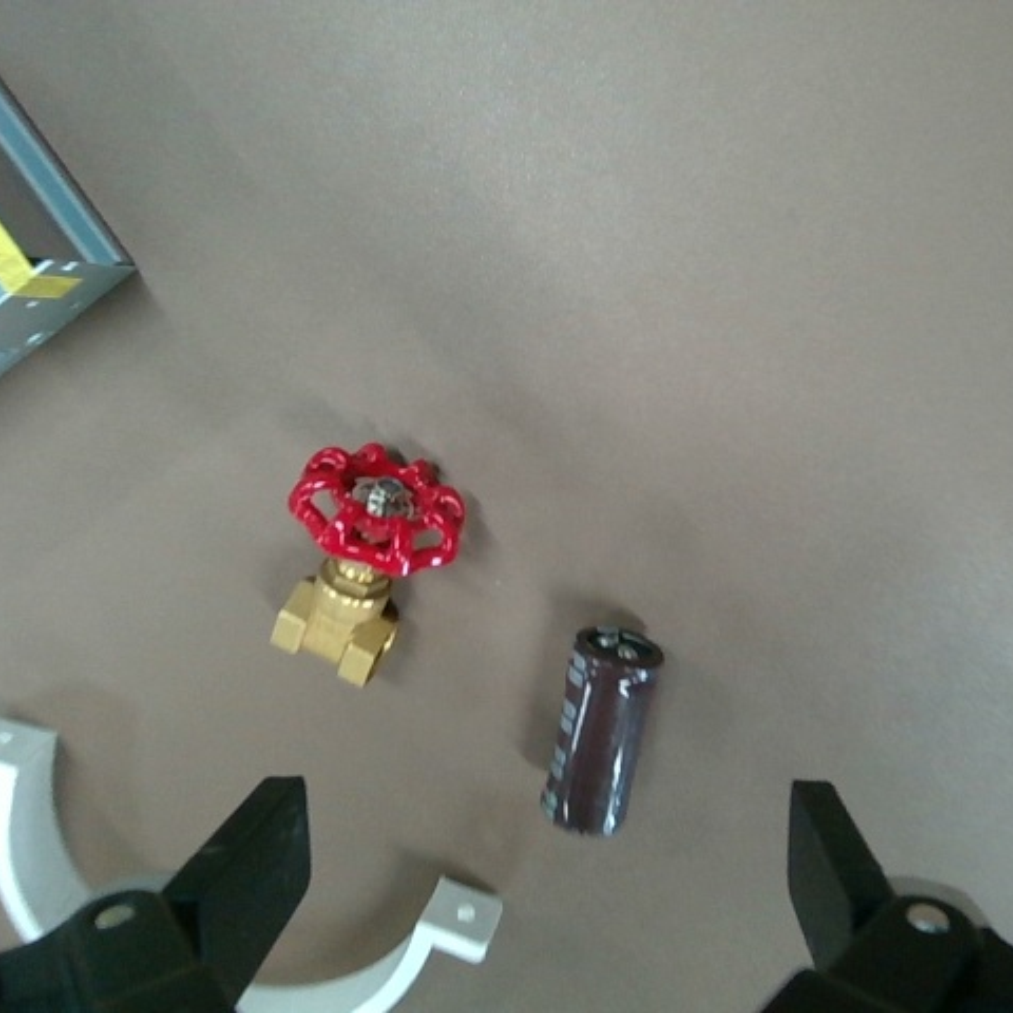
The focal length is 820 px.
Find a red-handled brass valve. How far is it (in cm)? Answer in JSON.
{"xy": [385, 522], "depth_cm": 23.1}
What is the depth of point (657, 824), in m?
0.294
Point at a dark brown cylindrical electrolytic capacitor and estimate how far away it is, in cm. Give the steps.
Position in the image: (615, 663)
Opposite edges: (575, 831), (623, 629)
Apparent span = √((623 - 575)² + (831 - 629)²) = 208 px
Real span ≈ 6.7 cm
Depth = focal length × real span / apparent span = 820 × 6.7 / 208 = 26.4 cm
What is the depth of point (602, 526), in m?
0.270
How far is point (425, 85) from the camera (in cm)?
24.2
